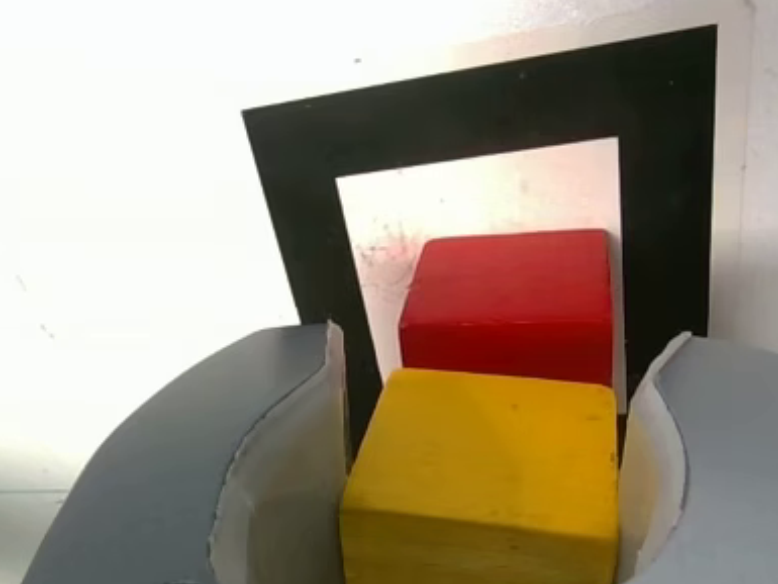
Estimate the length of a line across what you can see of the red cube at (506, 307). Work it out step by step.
Physical size ≈ 4.0 cm
Edge pixels: (403, 307), (615, 307)
Apparent size = 615 - 403 = 212 px
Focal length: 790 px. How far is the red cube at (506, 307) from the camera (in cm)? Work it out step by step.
Depth = focal length · physical size / apparent size = 790 · 4.0 / 212 = 14.9 cm
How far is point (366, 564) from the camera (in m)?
0.115
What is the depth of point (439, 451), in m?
0.118
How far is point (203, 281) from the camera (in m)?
0.206
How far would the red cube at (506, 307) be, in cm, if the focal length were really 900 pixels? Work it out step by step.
Depth = focal length · physical size / apparent size = 900 · 4.0 / 212 = 17.0 cm
